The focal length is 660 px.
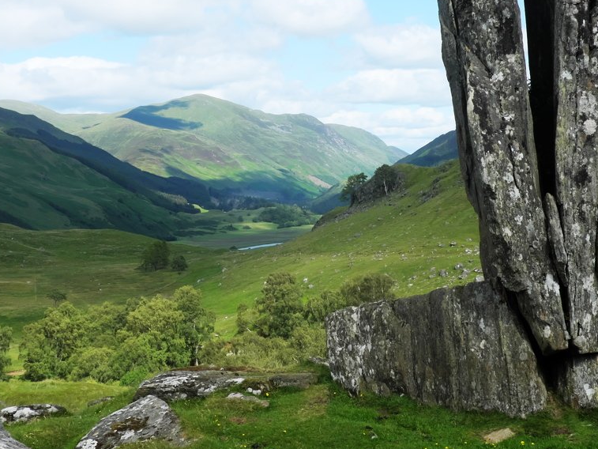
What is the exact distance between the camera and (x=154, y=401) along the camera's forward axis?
29288 millimetres

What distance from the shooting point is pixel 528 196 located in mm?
28355

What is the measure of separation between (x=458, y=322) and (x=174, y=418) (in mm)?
13264

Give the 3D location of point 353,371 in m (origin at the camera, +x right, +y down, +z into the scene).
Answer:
(2.92, 7.77, 34.50)

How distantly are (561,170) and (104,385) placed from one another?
4366 centimetres

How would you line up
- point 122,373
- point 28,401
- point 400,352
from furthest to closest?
point 122,373 → point 28,401 → point 400,352

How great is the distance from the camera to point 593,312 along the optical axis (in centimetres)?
2789

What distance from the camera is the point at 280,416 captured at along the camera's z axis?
31.6m

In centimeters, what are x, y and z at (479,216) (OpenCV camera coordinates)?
(849, -34, 3075)

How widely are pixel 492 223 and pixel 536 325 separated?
15.6ft

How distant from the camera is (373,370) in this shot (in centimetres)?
3342

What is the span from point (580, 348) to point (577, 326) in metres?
0.95

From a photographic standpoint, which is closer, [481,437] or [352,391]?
[481,437]

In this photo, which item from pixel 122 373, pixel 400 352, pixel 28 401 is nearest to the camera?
pixel 400 352

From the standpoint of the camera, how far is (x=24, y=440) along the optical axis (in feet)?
97.7

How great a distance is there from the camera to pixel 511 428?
26291 millimetres

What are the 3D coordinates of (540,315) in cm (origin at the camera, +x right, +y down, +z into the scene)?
(1031, 388, 2775)

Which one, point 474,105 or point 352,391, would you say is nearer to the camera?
point 474,105

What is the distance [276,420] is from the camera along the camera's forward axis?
1213 inches

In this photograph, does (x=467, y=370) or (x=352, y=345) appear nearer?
(x=467, y=370)

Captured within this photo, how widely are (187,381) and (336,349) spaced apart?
28.1 feet

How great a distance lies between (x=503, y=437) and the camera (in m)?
25.3

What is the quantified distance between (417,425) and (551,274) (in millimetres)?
8670
